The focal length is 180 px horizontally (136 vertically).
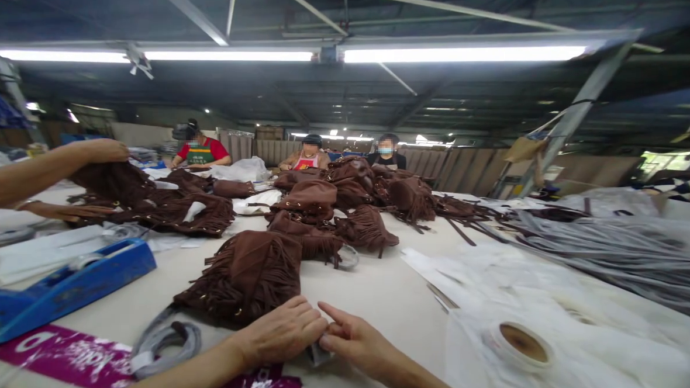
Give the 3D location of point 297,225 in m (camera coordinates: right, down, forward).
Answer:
(-0.143, 0.126, 0.532)

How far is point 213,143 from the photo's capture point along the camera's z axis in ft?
5.634

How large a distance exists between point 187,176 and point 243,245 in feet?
3.009

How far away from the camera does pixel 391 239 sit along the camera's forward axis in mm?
660

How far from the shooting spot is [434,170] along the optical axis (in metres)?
7.691

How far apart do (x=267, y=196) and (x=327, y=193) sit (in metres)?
0.424

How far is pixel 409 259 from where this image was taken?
24.35 inches

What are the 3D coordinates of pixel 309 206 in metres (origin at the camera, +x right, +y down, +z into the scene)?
(-0.134, 0.062, 0.670)

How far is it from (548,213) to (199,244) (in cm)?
163.5

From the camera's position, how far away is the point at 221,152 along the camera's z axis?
5.836 feet

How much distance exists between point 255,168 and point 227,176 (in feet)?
1.019

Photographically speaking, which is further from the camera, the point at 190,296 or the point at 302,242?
the point at 302,242

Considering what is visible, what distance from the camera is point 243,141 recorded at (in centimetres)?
278.3

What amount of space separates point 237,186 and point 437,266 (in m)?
1.011

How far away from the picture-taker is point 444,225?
0.989 meters

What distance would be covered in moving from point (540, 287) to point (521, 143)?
1245 millimetres

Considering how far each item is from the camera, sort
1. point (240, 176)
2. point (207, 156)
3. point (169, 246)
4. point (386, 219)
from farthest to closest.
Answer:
point (207, 156)
point (240, 176)
point (386, 219)
point (169, 246)

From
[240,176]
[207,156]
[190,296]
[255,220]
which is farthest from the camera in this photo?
[207,156]

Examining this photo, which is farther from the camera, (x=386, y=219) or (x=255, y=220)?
(x=386, y=219)

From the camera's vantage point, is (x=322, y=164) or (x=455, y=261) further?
(x=322, y=164)

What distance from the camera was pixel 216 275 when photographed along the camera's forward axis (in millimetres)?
353

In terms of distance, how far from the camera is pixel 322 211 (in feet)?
2.247

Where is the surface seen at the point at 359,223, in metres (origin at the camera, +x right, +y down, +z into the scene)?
(0.043, 0.136, 0.656)
